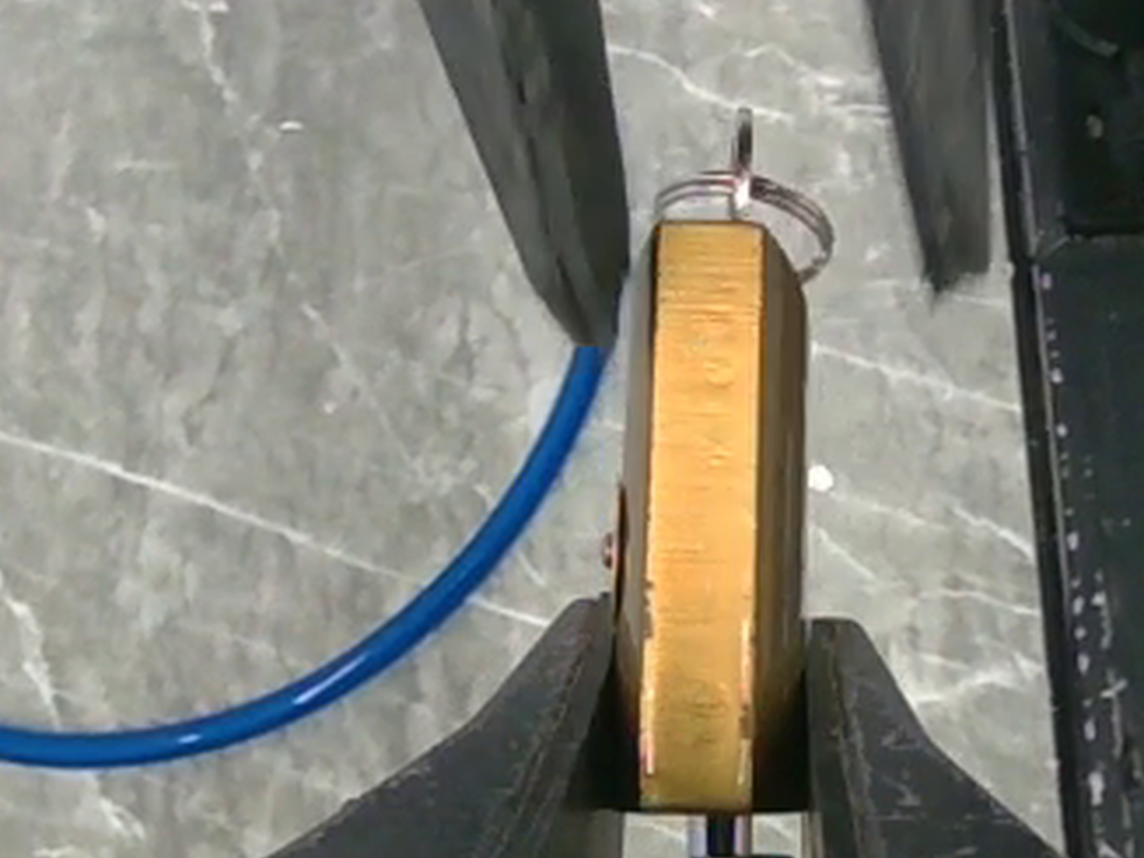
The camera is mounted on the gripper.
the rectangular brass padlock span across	1.4 cm
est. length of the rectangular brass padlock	4.4 cm
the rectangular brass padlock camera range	11.4 cm
